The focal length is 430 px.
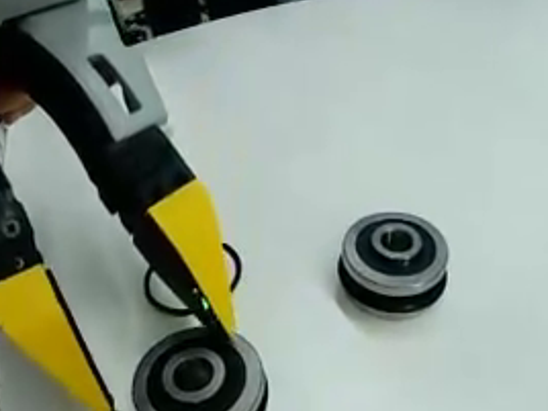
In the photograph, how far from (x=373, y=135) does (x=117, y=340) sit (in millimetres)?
189

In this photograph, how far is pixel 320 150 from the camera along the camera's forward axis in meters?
0.255

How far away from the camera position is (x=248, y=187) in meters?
0.232

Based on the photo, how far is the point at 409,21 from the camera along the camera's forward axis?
0.483 metres

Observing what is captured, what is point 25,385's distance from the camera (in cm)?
14.0

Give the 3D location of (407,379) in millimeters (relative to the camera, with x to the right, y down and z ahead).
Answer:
(47, 56, 133)

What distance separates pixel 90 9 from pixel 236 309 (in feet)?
0.412

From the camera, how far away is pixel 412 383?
13.1 centimetres

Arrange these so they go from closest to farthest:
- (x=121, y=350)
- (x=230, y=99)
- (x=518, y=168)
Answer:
(x=121, y=350) → (x=518, y=168) → (x=230, y=99)

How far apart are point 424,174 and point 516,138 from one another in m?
0.086

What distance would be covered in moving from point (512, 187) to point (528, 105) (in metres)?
0.122

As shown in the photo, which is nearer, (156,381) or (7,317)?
(7,317)

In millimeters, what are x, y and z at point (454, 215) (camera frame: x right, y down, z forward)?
(88, 3, 196)

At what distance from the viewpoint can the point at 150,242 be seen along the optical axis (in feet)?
0.417

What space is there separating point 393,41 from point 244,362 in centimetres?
39.0

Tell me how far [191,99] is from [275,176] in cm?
14.6

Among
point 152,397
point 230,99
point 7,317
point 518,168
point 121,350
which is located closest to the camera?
point 7,317

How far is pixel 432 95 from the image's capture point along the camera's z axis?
305mm

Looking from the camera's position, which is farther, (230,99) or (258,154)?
(230,99)

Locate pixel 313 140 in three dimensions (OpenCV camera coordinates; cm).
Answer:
(2.5, -4.0, 26.5)

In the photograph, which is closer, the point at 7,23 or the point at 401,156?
the point at 7,23

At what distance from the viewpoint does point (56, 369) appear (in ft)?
0.323

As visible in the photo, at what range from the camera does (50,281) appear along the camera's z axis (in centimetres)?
10.5
